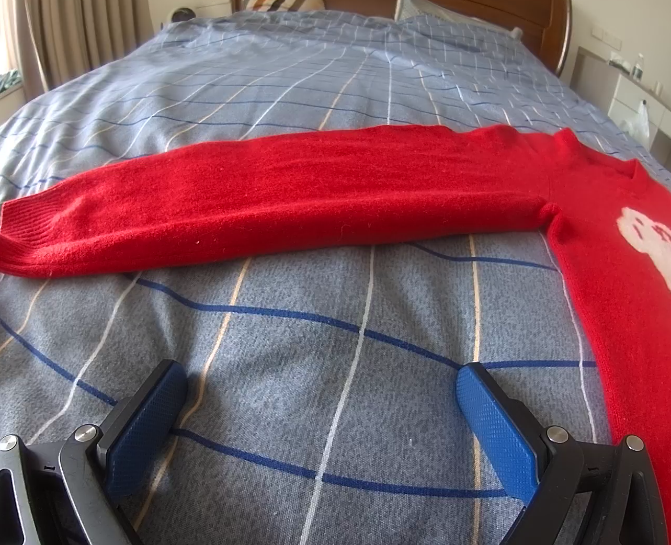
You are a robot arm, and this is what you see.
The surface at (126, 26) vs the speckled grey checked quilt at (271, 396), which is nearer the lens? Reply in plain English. Of the surface at (126, 26) and the speckled grey checked quilt at (271, 396), nearest the camera position is the speckled grey checked quilt at (271, 396).
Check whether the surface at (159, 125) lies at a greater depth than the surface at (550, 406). Yes
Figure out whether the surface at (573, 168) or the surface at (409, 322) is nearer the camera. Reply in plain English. Looking at the surface at (409, 322) and the surface at (573, 168), what sits nearer the lens is the surface at (409, 322).
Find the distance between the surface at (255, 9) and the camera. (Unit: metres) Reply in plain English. The picture puts the surface at (255, 9) at a depth of 1.116 m.
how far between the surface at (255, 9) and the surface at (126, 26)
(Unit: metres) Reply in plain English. The direct distance between the surface at (255, 9) and the surface at (126, 26) works out to 0.957 m.
